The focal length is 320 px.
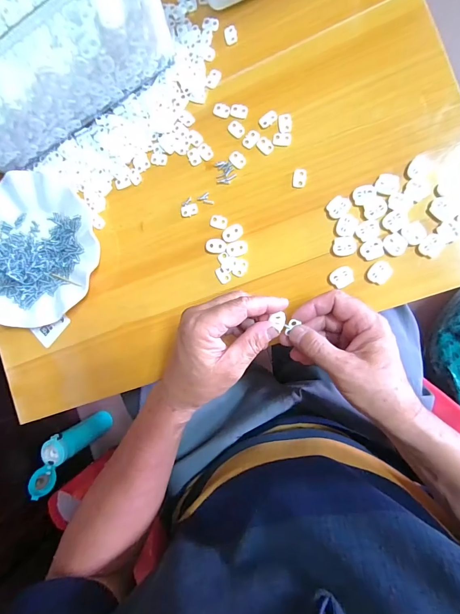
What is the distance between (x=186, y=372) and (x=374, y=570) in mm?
193

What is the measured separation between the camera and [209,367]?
27.8cm

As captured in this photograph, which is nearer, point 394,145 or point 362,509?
point 362,509

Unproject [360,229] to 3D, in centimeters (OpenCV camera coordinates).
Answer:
(13.4, -8.0, 33.0)

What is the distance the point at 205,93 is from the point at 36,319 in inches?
12.98

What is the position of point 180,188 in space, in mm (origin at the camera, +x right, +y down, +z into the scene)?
(-57, -137, 371)

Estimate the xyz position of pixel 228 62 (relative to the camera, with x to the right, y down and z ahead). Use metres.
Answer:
(-0.002, -0.277, 0.364)

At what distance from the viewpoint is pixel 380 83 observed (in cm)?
32.4

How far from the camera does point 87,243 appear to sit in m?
0.38

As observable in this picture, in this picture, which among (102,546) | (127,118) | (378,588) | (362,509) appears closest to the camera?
(378,588)

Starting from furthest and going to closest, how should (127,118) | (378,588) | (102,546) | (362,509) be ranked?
1. (127,118)
2. (102,546)
3. (362,509)
4. (378,588)

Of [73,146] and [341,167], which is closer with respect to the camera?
[341,167]

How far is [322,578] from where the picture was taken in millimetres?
222

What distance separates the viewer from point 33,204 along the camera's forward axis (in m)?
0.40

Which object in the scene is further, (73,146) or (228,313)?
(73,146)

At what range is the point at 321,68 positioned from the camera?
334 millimetres

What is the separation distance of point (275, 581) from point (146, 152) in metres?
0.43

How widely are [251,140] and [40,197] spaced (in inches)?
10.43

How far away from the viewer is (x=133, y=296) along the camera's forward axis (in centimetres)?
38.7

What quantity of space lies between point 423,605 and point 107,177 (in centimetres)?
47.0

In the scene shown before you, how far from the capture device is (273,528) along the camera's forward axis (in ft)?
0.89

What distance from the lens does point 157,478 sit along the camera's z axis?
1.092 feet

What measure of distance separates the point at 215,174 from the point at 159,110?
0.10 m
